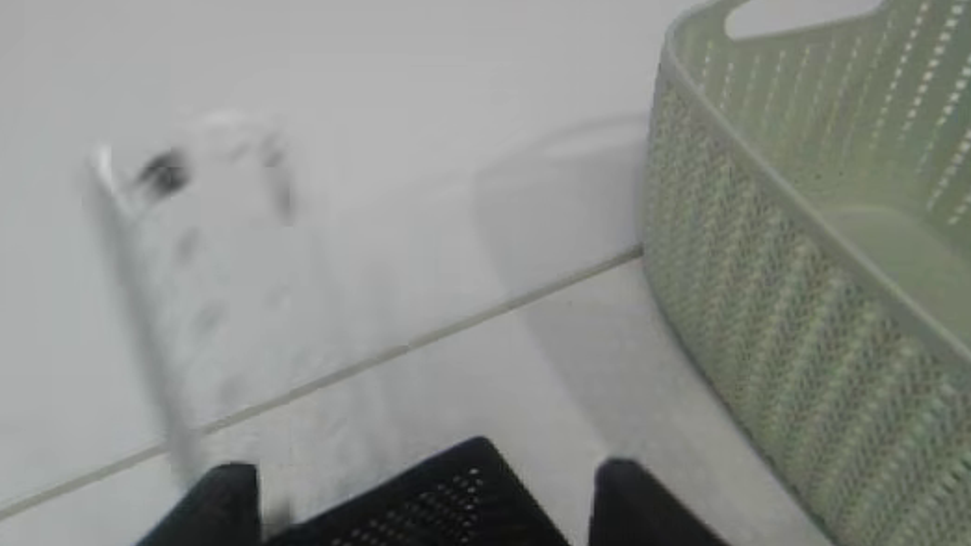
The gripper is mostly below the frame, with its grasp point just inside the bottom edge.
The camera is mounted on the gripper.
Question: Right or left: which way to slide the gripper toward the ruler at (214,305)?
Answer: left

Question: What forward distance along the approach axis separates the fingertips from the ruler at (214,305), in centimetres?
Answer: 18.8

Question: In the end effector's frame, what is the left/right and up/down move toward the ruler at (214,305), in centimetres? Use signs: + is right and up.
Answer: -7.0, -4.6

